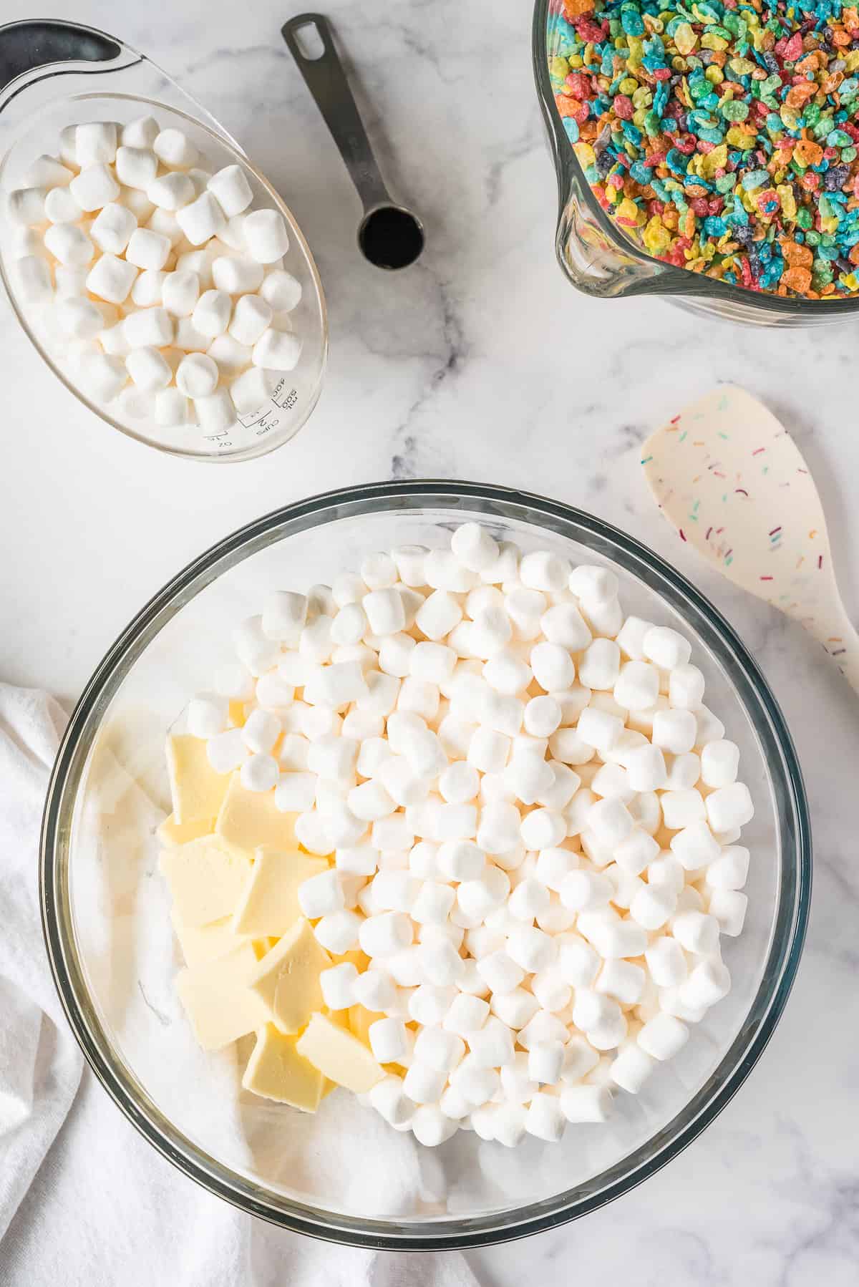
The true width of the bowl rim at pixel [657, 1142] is 26.8 centimetres.
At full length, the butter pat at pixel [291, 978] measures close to 3.8 centimetres.
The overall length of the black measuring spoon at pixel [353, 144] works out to 10.0 centimetres.
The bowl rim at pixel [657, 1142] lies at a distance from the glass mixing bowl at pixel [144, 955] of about 19.2 centimetres.
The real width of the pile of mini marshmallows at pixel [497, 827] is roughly 20.3 centimetres.
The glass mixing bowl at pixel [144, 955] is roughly 26.7 centimetres across.
